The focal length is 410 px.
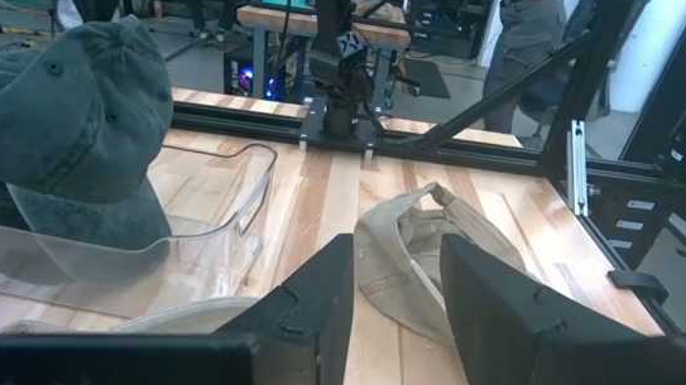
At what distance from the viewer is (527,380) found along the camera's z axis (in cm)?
6.2

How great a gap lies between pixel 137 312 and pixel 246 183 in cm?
23.9

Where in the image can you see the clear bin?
(95,261)

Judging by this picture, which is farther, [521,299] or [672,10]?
[672,10]

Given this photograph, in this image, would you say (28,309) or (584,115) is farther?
(584,115)

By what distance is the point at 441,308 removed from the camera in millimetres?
350

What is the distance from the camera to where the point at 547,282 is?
1.488ft

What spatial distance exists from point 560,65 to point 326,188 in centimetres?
39.3

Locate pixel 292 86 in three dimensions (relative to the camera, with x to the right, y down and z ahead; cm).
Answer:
(-33.8, -71.7, 276.5)

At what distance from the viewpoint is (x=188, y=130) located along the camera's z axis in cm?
69.3

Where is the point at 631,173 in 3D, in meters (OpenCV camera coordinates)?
(0.506, -0.033, 0.688)

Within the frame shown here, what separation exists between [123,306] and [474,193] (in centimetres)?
47.1

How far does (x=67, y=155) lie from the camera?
29.1cm

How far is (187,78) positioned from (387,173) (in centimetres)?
318.5

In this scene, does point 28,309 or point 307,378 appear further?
point 28,309

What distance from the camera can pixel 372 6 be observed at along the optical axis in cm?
191.8

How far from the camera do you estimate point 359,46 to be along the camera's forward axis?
1.939 feet

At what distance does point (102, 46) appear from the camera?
33.0cm
